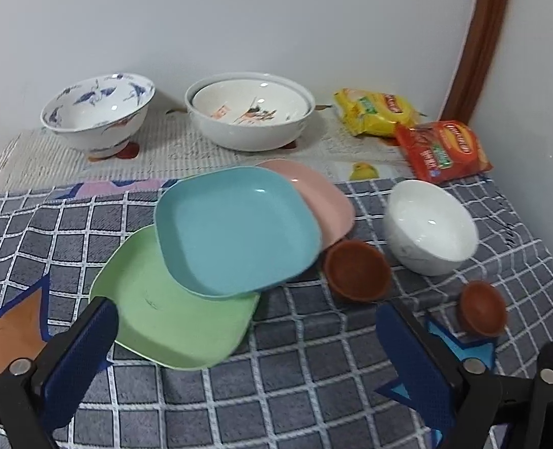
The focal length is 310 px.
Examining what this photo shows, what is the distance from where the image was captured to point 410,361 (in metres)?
0.08

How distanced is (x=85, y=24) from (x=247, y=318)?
0.51 metres

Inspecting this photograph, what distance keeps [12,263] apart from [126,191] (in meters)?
0.17

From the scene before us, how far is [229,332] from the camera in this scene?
0.26 metres

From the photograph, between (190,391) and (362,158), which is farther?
(362,158)

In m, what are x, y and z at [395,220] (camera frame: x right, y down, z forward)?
(0.124, -0.004, 0.311)

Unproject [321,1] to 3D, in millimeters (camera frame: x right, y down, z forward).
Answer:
(91, -393, 449)

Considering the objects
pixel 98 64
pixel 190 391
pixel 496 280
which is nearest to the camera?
pixel 190 391

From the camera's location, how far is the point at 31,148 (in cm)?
40.4

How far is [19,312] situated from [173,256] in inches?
6.79

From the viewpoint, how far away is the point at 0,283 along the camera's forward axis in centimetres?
22.6

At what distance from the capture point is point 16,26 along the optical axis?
30.6 cm

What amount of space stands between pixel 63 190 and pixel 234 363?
307 mm

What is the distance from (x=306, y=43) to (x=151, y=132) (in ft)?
1.05

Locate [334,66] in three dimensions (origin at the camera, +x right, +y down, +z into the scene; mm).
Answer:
(119, -307, 551)

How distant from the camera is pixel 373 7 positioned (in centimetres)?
47.2

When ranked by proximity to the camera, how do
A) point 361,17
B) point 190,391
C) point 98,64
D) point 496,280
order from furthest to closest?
point 361,17
point 98,64
point 496,280
point 190,391

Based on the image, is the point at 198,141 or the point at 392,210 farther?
the point at 198,141

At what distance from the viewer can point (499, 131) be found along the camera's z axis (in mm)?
570

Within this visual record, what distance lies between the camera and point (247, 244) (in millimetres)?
296

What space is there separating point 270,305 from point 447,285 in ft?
0.69

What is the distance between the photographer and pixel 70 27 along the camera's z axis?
35.6cm

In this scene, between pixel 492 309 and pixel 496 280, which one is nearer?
pixel 492 309
